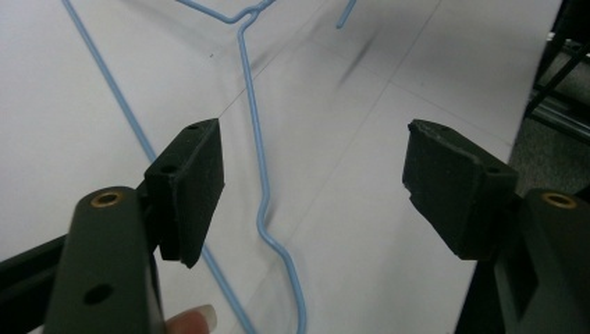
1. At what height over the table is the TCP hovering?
The tips are 95 millimeters up.
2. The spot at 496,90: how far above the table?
It's 0 millimeters up.
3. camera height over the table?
It's 191 millimeters up.
